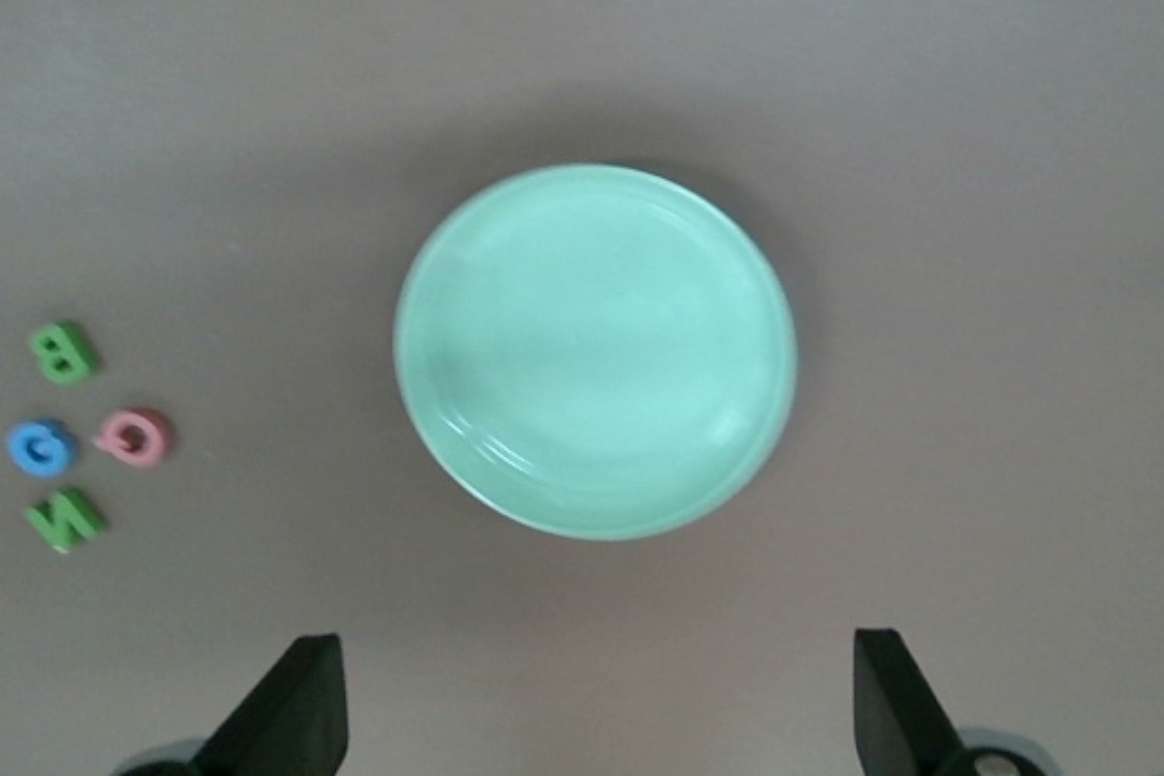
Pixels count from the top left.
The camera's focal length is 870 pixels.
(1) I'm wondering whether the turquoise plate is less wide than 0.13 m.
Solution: no
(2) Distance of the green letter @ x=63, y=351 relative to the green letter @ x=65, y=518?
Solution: 0.104 m
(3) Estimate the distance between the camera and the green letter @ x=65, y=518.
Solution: 0.492 m
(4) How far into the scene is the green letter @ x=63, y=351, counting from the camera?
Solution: 0.460 m
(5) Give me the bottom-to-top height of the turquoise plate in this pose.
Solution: 0.022 m
